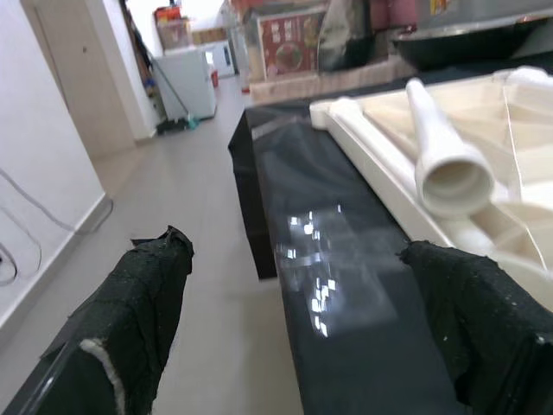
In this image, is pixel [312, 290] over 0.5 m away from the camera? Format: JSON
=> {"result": false}
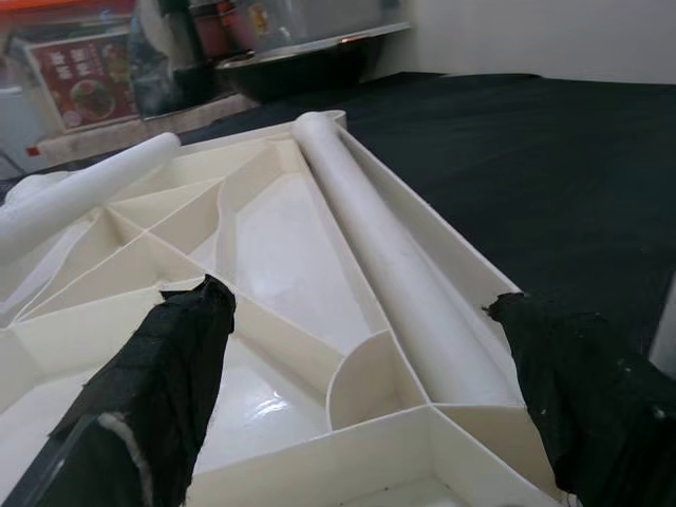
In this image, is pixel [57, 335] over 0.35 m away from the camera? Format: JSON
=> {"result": false}
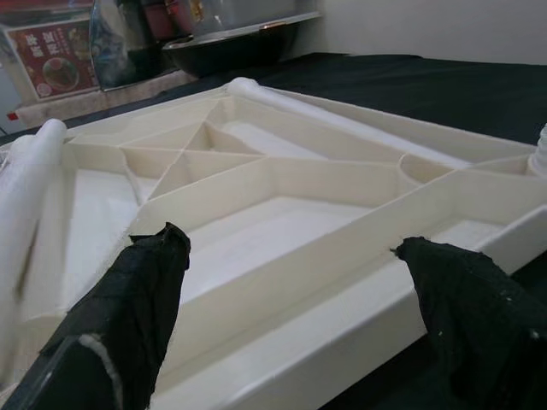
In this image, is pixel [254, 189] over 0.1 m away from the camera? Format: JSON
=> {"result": true}
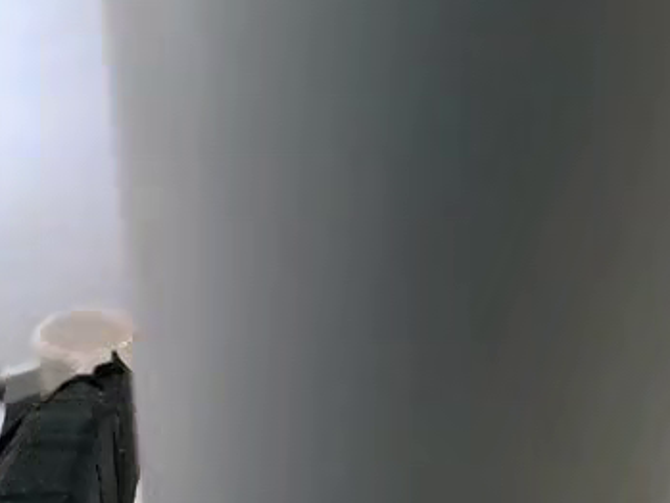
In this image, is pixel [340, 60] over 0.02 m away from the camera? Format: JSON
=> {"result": true}
